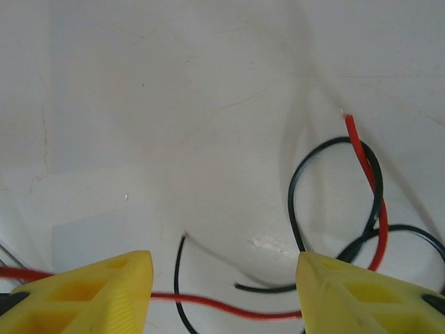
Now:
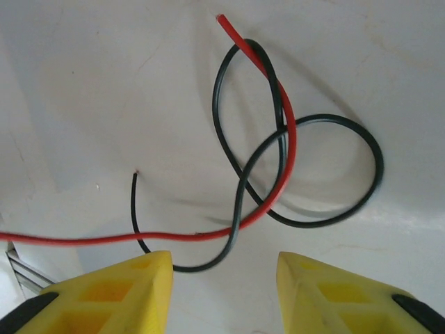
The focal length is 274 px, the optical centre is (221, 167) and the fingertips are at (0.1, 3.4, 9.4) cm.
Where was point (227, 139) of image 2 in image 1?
[297, 221]
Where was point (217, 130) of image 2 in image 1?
[290, 209]
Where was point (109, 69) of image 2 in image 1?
[186, 99]
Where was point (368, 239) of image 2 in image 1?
out of view
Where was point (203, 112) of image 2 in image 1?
[278, 186]
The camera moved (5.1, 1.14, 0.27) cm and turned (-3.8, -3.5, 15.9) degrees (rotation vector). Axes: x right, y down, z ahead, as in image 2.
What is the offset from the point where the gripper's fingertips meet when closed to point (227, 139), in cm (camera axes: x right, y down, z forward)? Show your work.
Same point in image 1: (297, 221)
Lens distortion: small
Corrected for the turn = (297, 221) rotated by (3.8, 3.5, -15.9) degrees = (324, 178)
Disparity in x = 324 - 227 = 97 px
Pixels from centre = 324 - 221 = 103 px
Depth = (focal length * move right - pixels from centre * move ahead) / disparity = (274 * 5.1 - 103 * 0.27) / 97 = (1397.4 - 27.81) / 97 = 1369.59 / 97 = 14.1 cm
Right of the camera = (x - centre x) * depth / focal length = (227 - 221) * 14.1 / 274 = 0.3 cm
Down from the camera = (y - centre y) * depth / focal length = (139 - 167) * 14.1 / 274 = -1.4 cm
From the fingertips = (right, down, depth) - fingertips = (0.3, -1.4, 14.1) - (0.1, 3.4, 9.4) = (0.2, -4.8, 4.7) cm
Would the fingertips close on that exact spot? no
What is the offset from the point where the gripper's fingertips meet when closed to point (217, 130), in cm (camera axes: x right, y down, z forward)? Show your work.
Same point in image 1: (290, 209)
Lens distortion: small
Corrected for the turn = (290, 209) rotated by (3.8, 3.5, -15.9) degrees = (314, 168)
Disparity in x = 314 - 217 = 97 px
Pixels from centre = 314 - 221 = 93 px
Depth = (focal length * move right - pixels from centre * move ahead) / disparity = (274 * 5.1 - 93 * 0.27) / 97 = (1397.4 - 25.11) / 97 = 1372.29 / 97 = 14.1 cm
Right of the camera = (x - centre x) * depth / focal length = (217 - 221) * 14.1 / 274 = -0.2 cm
Down from the camera = (y - centre y) * depth / focal length = (130 - 167) * 14.1 / 274 = -1.9 cm
From the fingertips = (right, down, depth) - fingertips = (-0.2, -1.9, 14.1) - (0.1, 3.4, 9.4) = (-0.3, -5.3, 4.7) cm
Would the fingertips close on that exact spot? no
